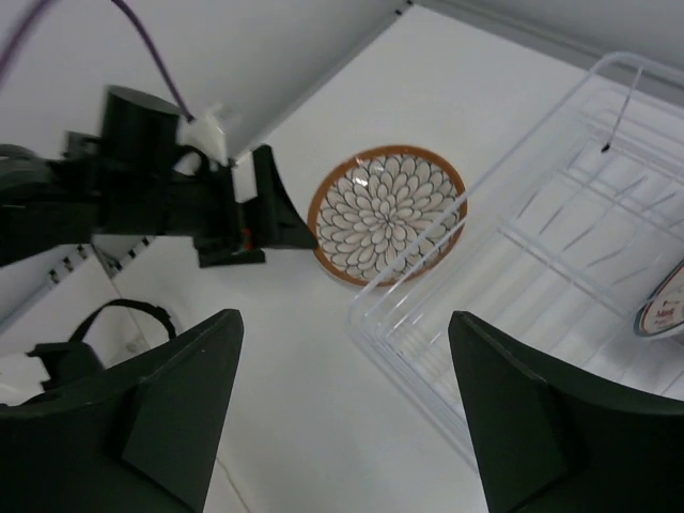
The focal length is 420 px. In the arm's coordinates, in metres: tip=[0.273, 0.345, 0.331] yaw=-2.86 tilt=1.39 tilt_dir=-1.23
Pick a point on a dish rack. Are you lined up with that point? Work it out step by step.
Dish rack: at (573, 224)
Going straight down, the gripper lands at: (442, 440)
Error right in the picture ≈ 0.177 m
Error up in the picture ≈ 0.222 m
Picture right, in the arm's axes = (cos(yaw), sin(yaw)) = (cos(-2.86), sin(-2.86)) = (-0.961, -0.278)
Picture up, in the arm's axes = (-sin(yaw), cos(yaw)) = (0.278, -0.961)
Move = error right · picture right + error up · picture up = 0.177 · (-0.961, -0.278) + 0.222 · (0.278, -0.961) = (-0.108, -0.263) m
Target = tip + move = (0.273, 0.345) + (-0.108, -0.263) = (0.165, 0.082) m
Length of the move = √((-0.108)² + (-0.263)²) = 0.284 m
Lined up (within 0.02 m)? 0.284 ≥ 0.02, so no
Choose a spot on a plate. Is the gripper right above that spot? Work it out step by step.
Plate: at (386, 195)
Going straight down, the gripper lands at: (442, 440)
Error right in the picture ≈ -0.038 m
Error up in the picture ≈ 0.305 m
Picture right, in the arm's axes = (cos(yaw), sin(yaw)) = (cos(-2.86), sin(-2.86)) = (-0.961, -0.278)
Picture up, in the arm's axes = (-sin(yaw), cos(yaw)) = (0.278, -0.961)
Move = error right · picture right + error up · picture up = -0.038 · (-0.961, -0.278) + 0.305 · (0.278, -0.961) = (0.121, -0.283) m
Target = tip + move = (0.273, 0.345) + (0.121, -0.283) = (0.394, 0.062) m
Length of the move = √(0.121² + (-0.283)²) = 0.308 m
Lined up (within 0.02 m)? 0.308 ≥ 0.02, so no
